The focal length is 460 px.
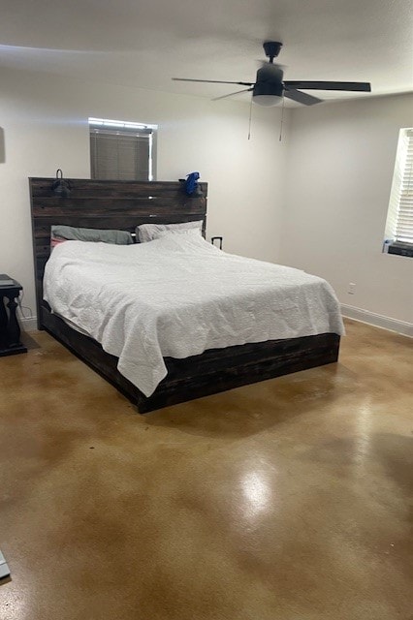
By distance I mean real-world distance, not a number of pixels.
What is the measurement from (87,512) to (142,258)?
8.55ft

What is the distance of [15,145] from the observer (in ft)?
14.0

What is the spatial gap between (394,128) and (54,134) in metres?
3.43

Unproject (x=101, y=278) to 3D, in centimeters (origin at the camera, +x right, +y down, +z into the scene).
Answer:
(-83, -25, 362)

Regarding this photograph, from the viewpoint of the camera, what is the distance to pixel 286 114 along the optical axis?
5.95 metres

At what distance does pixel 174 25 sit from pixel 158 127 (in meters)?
2.33

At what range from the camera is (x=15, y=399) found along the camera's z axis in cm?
323

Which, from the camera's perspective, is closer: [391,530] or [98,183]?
[391,530]

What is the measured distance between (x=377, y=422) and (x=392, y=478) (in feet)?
2.05

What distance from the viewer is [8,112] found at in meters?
4.16

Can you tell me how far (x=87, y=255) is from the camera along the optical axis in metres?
4.17

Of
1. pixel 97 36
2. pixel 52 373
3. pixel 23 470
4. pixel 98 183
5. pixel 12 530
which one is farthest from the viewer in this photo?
pixel 98 183

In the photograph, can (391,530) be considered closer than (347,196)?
Yes

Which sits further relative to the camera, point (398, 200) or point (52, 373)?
point (398, 200)

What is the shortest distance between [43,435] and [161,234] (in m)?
2.67

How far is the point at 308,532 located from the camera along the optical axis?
82.5 inches

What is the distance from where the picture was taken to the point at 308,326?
12.4ft

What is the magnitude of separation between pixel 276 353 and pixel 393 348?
1.52m

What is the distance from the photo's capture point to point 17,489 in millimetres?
2291

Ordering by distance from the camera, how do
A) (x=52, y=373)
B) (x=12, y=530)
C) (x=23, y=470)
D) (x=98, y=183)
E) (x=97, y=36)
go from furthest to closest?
(x=98, y=183)
(x=52, y=373)
(x=97, y=36)
(x=23, y=470)
(x=12, y=530)

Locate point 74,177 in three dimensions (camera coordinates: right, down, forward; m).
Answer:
(-1.32, -1.32, 4.61)

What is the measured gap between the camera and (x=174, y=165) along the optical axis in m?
5.21

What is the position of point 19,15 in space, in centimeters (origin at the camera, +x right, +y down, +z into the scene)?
(-104, -165, 258)
